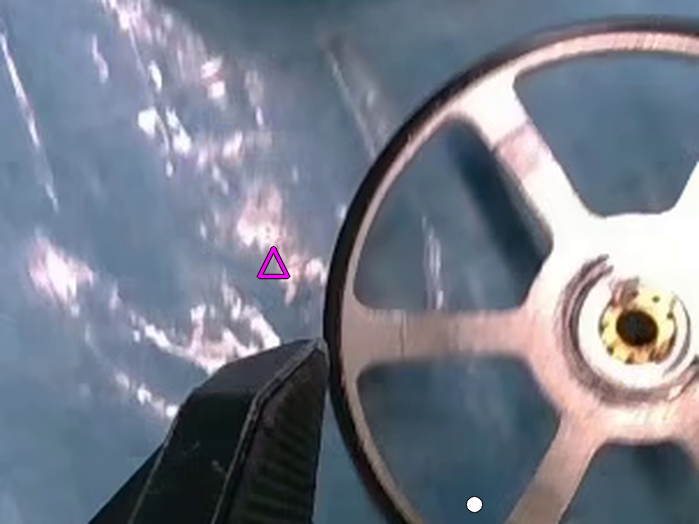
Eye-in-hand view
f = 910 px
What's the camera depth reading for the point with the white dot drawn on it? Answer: around 13.2 cm
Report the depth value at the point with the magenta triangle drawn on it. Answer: around 13.9 cm
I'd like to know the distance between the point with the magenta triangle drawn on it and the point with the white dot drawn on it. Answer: around 4.6 cm
